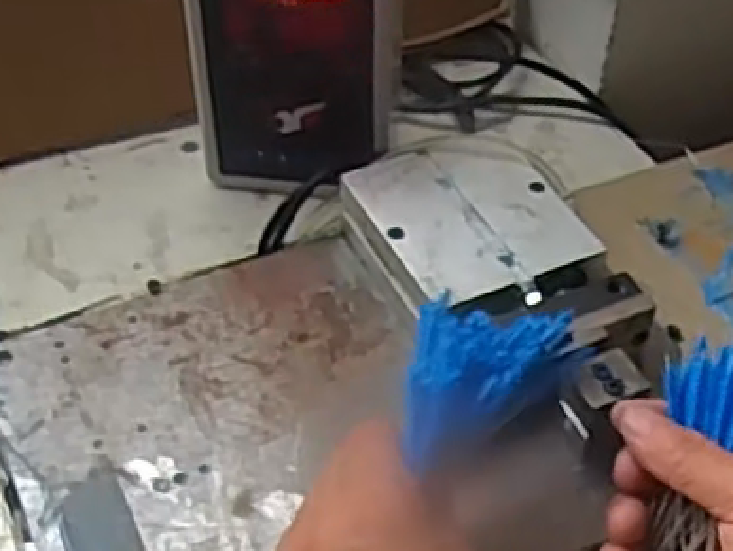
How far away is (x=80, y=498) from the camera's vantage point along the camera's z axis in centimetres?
48.7

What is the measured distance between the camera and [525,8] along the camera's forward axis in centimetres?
77.4

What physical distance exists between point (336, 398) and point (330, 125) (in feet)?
0.544

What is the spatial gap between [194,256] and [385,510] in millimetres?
263

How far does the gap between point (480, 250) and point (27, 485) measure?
0.783 feet

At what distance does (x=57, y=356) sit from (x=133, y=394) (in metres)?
0.048

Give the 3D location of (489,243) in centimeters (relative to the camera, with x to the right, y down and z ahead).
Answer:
(6.2, -1.6, 55.1)

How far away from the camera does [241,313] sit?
0.569 meters

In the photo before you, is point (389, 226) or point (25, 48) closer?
point (389, 226)

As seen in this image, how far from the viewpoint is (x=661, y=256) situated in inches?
23.92

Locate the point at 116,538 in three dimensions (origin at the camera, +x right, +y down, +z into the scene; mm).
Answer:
(-107, 112, 473)

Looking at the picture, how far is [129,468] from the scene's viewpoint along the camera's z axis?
49.9 cm

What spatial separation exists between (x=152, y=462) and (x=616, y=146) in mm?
360

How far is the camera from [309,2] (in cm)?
56.0

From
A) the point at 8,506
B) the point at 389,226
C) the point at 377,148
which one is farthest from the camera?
the point at 377,148

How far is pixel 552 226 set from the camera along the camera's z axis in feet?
1.831

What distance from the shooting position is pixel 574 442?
0.499 metres

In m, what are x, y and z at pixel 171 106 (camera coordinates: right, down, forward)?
(-0.121, -0.105, 0.690)

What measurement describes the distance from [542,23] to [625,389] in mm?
359

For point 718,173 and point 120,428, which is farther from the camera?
point 718,173

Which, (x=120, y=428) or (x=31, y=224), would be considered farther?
(x=31, y=224)

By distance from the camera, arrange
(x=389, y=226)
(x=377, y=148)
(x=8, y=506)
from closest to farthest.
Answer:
(x=8, y=506)
(x=389, y=226)
(x=377, y=148)

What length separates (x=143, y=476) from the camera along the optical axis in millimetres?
497
